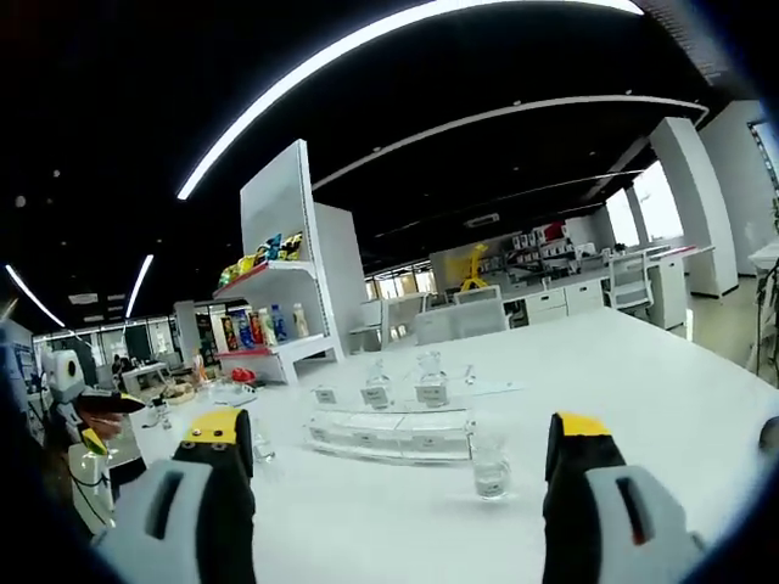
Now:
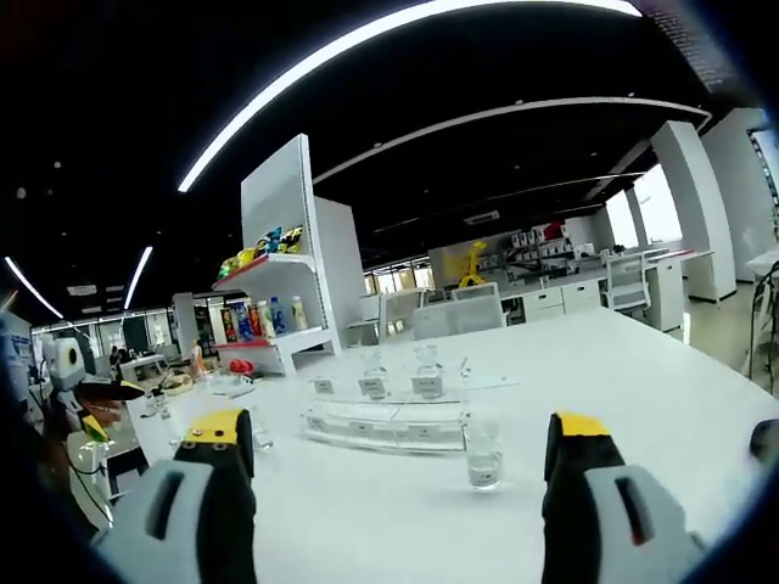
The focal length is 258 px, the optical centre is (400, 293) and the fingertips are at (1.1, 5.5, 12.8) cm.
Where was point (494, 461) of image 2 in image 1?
[501, 471]
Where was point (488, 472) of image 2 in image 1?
[495, 483]
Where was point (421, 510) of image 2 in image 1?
[426, 520]
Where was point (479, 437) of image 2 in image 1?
[486, 448]
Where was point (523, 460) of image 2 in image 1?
[530, 469]
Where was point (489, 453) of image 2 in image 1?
[496, 463]
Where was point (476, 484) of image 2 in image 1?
[483, 495]
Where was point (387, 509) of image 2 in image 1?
[392, 521]
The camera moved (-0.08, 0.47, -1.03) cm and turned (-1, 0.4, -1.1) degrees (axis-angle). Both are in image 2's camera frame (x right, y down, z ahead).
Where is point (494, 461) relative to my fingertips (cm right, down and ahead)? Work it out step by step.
Same point in image 1: (501, 471)
Lens distortion: too large to triangulate
Depth by eye ≈ 23.3 cm
Right of the camera ≈ 10.8 cm
Down from the camera ≈ 19.2 cm
From the fingertips = (right, down, depth) - fingertips = (10.8, 19.2, 23.3) - (1.1, 5.5, 12.8) = (9.7, 13.7, 10.5) cm
Between the fingers? no
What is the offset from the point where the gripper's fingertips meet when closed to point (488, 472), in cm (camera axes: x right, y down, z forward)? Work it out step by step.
Same point in image 1: (495, 483)
Lens distortion: too large to triangulate
Depth by eye ≈ 22.6 cm
Right of the camera ≈ 10.0 cm
Down from the camera ≈ 20.2 cm
From the fingertips = (right, down, depth) - fingertips = (10.0, 20.2, 22.6) - (1.1, 5.5, 12.8) = (8.9, 14.7, 9.8) cm
Between the fingers? no
